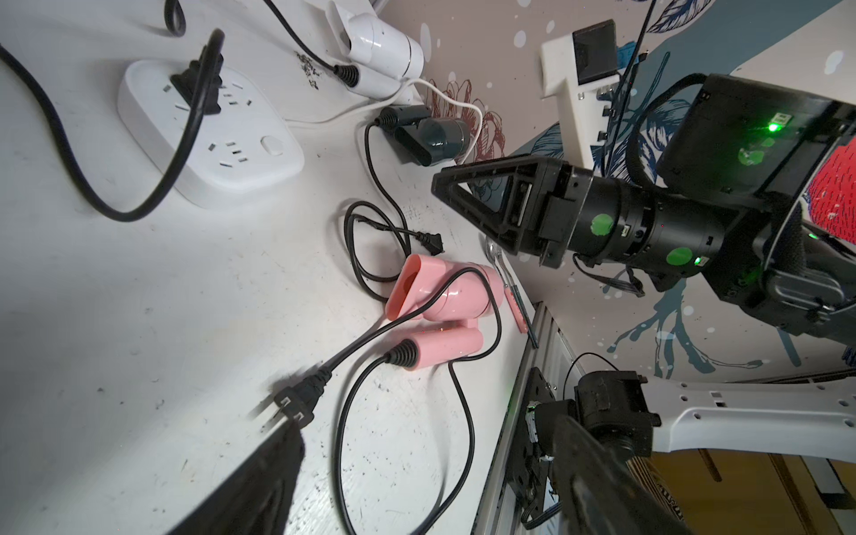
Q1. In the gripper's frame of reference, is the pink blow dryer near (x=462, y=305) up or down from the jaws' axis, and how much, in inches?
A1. down: 4.0 inches

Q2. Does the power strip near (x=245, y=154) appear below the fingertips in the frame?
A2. no

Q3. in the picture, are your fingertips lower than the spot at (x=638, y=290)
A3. yes

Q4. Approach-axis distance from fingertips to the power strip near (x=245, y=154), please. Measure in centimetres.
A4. 16.9 centimetres

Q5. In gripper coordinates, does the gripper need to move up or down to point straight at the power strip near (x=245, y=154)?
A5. up

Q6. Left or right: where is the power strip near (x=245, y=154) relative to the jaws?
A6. left

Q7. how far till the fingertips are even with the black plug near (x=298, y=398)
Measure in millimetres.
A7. 77 millimetres

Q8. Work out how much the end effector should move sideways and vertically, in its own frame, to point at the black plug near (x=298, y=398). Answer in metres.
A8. left: 0.084 metres, then down: 0.077 metres

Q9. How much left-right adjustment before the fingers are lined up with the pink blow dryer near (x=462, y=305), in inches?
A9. right: 1.6 inches

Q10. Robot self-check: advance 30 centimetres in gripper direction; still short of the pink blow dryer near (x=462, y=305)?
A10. no

